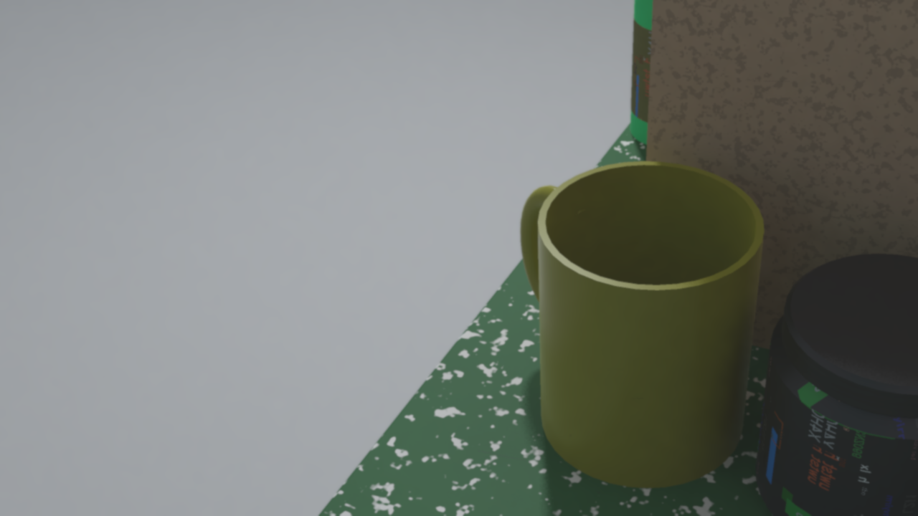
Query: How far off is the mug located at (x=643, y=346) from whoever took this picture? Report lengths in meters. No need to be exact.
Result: ~0.5 m
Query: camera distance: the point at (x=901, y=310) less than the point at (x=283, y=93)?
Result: Yes
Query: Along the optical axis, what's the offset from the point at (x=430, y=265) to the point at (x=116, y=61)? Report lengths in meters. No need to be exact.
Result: ~0.6 m
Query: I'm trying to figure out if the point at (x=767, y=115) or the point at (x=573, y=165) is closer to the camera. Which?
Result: The point at (x=767, y=115)
